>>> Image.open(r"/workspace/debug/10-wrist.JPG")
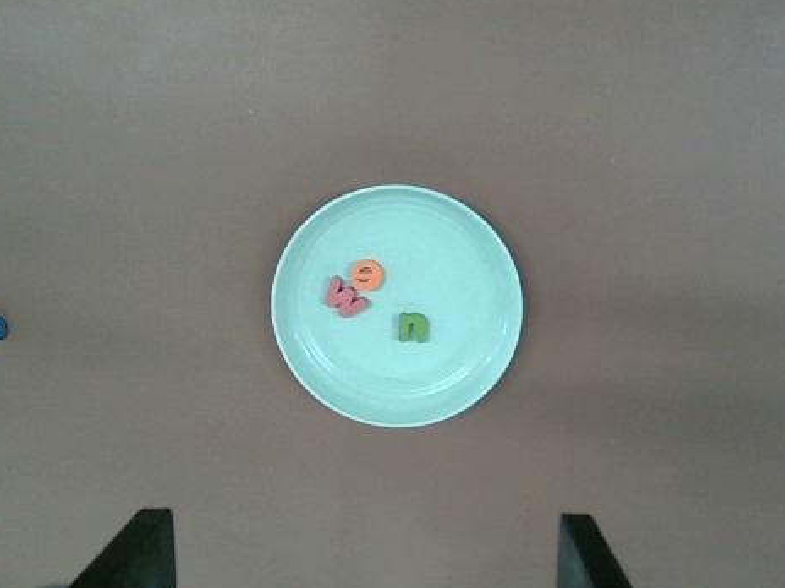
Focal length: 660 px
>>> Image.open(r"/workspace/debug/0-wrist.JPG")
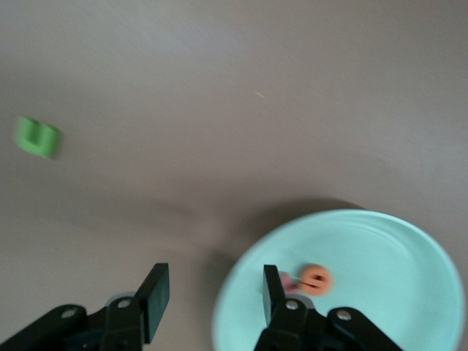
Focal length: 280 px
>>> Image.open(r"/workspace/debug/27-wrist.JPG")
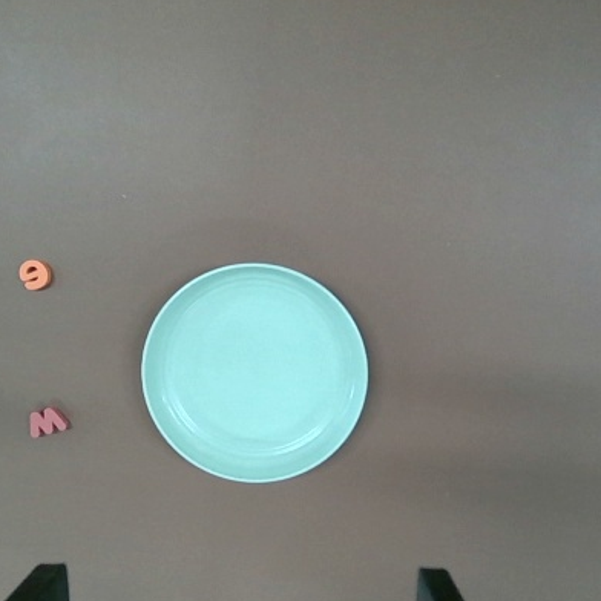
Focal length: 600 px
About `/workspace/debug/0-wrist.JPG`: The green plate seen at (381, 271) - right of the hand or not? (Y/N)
Y

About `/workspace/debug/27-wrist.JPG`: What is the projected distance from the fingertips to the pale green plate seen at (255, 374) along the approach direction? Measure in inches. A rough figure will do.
15 in.

